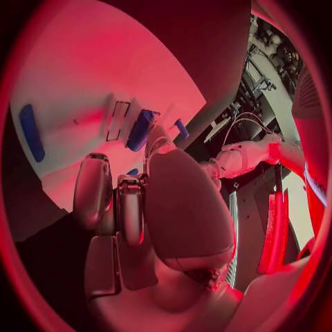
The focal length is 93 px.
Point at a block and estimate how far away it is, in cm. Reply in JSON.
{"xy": [141, 128], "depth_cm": 12.6}
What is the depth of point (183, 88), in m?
0.151
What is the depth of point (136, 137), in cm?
13.6
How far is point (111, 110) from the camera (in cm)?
9.5
